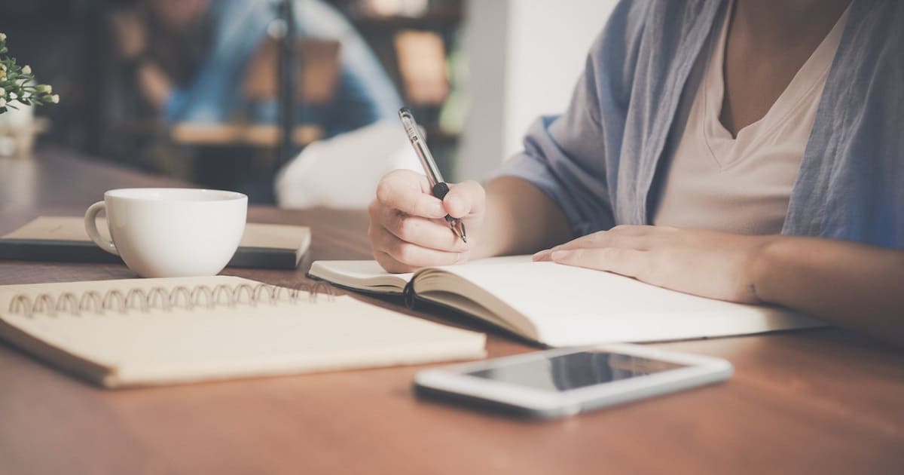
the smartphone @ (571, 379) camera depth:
60.8 centimeters
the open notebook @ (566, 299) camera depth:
72.6 centimeters
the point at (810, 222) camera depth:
89.2 centimeters
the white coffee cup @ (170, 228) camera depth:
80.5 centimeters
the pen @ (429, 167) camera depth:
88.6 centimeters
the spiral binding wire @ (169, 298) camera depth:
69.8 centimeters
